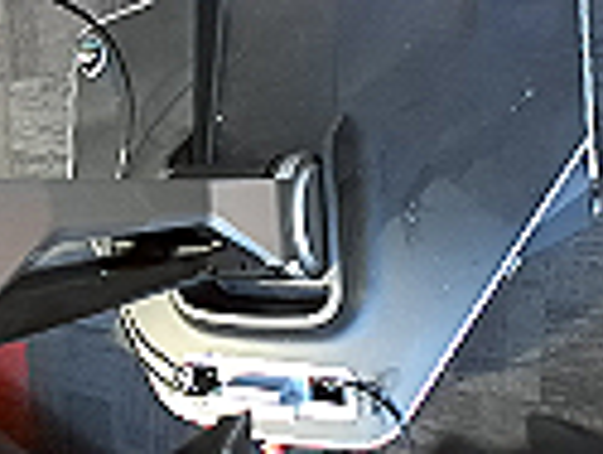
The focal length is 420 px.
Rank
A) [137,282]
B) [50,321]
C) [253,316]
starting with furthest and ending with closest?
[253,316]
[137,282]
[50,321]

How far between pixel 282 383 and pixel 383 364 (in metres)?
0.12

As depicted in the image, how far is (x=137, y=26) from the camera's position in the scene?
1.920 feet

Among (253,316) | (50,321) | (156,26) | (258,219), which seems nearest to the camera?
(50,321)

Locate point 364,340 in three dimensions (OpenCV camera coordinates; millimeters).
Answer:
(65, 117, 430)

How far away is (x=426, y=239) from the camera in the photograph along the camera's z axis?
40.7 centimetres

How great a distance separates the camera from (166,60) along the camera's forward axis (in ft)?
1.84

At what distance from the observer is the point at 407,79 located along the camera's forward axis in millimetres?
421

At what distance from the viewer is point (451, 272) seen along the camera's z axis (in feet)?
1.30

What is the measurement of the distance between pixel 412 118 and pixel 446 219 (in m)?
0.11

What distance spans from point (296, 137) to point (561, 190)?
0.28 m

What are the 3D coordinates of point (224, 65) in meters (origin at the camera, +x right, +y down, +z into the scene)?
(-0.102, -0.214, 0.563)

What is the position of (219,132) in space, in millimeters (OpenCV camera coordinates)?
(-105, -121, 547)

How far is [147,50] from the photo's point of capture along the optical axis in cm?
57.5

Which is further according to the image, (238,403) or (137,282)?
(238,403)

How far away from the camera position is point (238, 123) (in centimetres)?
53.6

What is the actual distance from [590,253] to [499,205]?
0.33 meters

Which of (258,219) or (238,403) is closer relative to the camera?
(258,219)

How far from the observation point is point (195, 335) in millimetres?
519

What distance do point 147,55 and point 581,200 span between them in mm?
546

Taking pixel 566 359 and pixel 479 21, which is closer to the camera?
pixel 479 21

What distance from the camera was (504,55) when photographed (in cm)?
38.2

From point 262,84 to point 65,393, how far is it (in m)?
0.92
